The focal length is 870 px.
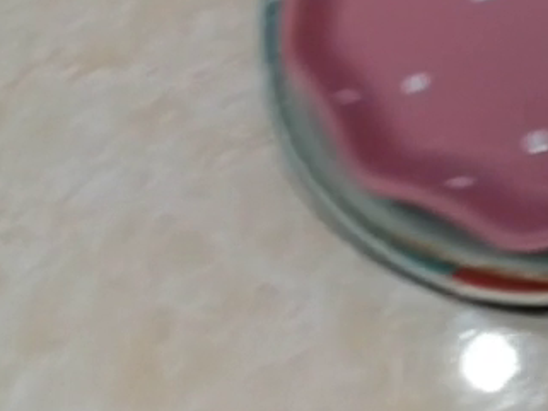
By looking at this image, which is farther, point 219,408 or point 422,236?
point 219,408

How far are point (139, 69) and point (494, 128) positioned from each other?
190 mm

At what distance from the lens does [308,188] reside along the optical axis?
0.28 metres

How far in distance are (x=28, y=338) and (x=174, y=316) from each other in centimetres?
7.7

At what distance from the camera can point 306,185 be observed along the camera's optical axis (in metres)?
0.28

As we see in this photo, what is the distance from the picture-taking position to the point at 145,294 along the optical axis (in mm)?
341

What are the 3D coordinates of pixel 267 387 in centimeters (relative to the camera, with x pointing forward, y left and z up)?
(30.3, 0.3, -6.4)

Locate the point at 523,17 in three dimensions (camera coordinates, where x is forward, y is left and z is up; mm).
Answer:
(240, -72, 54)

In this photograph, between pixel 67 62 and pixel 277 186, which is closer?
pixel 277 186

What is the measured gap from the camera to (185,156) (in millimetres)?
351

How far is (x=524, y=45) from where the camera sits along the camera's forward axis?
0.779 ft

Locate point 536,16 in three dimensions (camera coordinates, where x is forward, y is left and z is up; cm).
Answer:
(23.8, -7.5, 5.4)

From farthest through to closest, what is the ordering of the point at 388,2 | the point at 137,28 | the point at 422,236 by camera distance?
the point at 137,28, the point at 388,2, the point at 422,236

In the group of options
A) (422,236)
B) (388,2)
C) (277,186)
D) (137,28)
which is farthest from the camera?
(137,28)

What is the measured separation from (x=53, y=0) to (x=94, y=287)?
0.514 ft

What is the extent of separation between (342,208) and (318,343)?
0.06m

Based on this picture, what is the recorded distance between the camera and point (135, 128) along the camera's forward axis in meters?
0.37

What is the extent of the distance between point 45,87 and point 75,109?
27 millimetres

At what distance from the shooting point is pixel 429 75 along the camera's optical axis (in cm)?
25.3

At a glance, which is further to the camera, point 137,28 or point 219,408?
point 137,28

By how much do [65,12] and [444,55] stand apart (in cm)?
23.0

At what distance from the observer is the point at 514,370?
26.2cm

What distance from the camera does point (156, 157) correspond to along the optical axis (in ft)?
1.18
